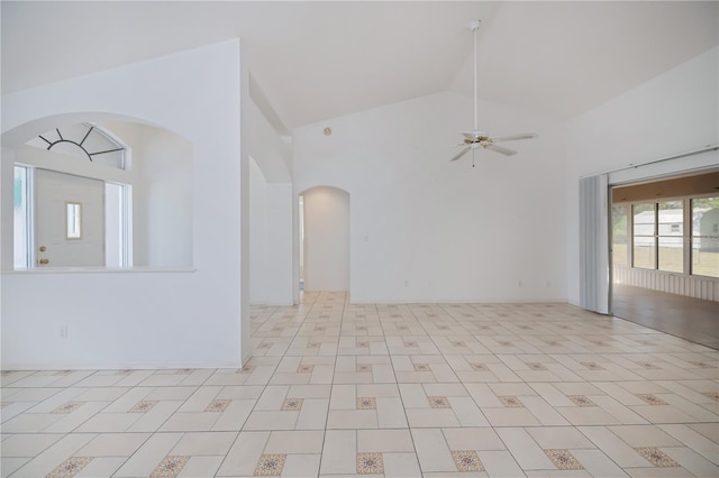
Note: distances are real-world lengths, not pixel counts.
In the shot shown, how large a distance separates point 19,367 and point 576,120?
8.55 meters

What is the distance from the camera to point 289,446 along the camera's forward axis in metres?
2.09

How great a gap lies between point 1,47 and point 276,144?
2.95m

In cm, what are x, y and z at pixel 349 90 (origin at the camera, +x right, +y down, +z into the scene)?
(-15, -238, 522)

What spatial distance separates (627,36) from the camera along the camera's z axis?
3.73 metres

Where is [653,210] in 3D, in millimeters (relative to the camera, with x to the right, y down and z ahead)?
(7019, -684, 7785)

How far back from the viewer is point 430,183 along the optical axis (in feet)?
20.8

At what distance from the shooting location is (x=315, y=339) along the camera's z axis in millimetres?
4238

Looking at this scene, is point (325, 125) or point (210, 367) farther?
point (325, 125)

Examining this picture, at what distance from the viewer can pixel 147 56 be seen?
10.5 ft

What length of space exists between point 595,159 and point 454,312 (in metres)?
3.50

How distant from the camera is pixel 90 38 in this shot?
9.16 ft

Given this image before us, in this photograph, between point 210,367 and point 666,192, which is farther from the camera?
point 666,192

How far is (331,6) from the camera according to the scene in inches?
122

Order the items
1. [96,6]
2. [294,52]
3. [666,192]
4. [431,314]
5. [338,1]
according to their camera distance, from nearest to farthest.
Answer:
1. [96,6]
2. [338,1]
3. [294,52]
4. [431,314]
5. [666,192]

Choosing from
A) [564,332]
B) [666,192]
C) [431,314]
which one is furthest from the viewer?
[666,192]

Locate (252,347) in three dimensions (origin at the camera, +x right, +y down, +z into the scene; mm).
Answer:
(-1272, 1285, 3863)

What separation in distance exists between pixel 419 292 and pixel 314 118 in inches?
152

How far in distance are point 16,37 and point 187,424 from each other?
333 centimetres

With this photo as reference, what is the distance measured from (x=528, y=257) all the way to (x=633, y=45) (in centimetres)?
361

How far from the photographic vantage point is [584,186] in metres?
5.64

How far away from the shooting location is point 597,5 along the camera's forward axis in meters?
3.41

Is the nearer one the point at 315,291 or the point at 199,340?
the point at 199,340
